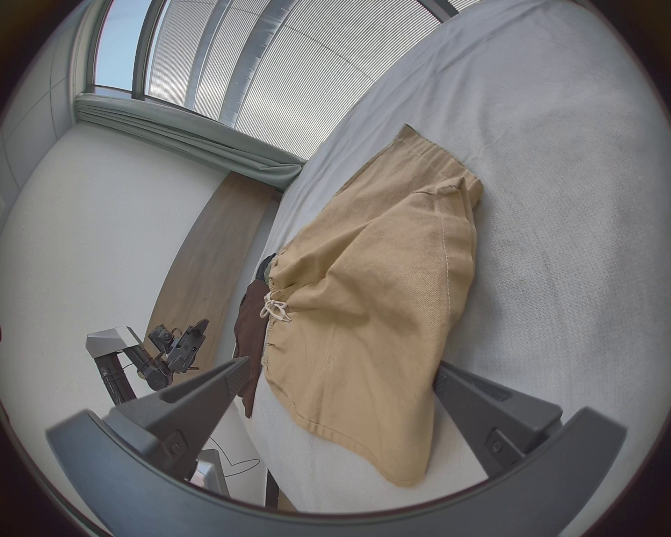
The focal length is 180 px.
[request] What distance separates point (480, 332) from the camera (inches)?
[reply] 3.8
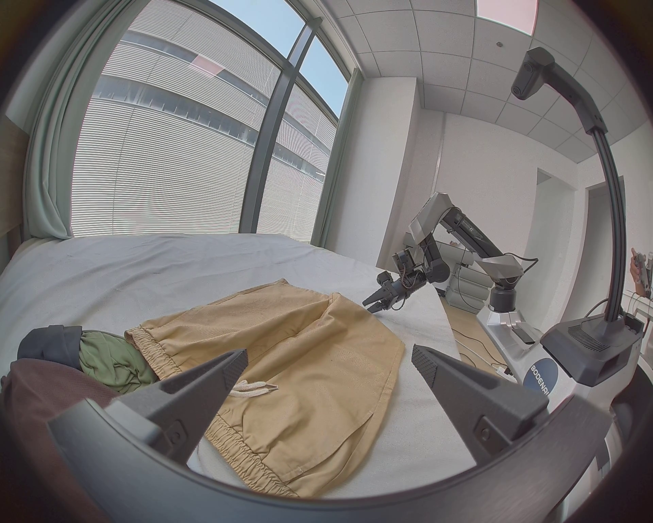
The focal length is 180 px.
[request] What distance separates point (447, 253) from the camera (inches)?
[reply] 88.7
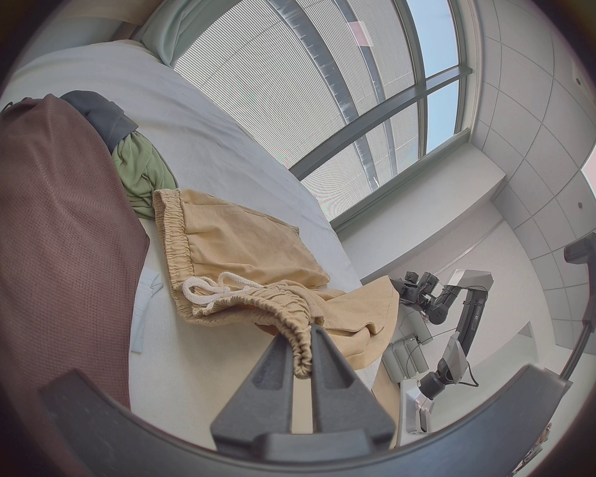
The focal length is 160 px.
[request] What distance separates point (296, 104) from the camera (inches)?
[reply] 40.5
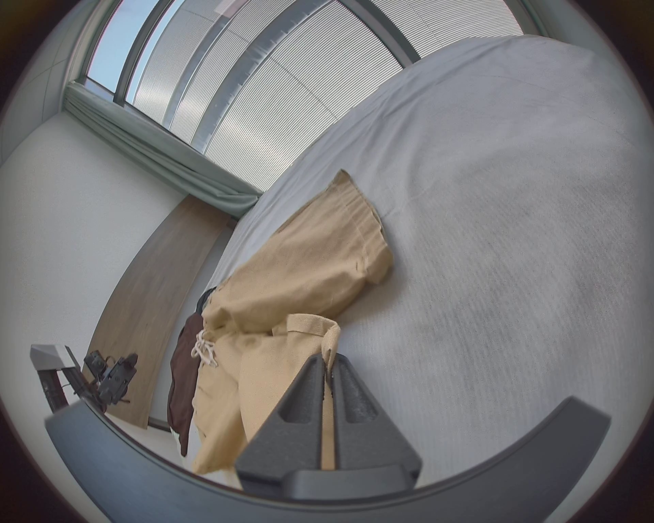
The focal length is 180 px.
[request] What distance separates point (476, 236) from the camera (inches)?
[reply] 3.4
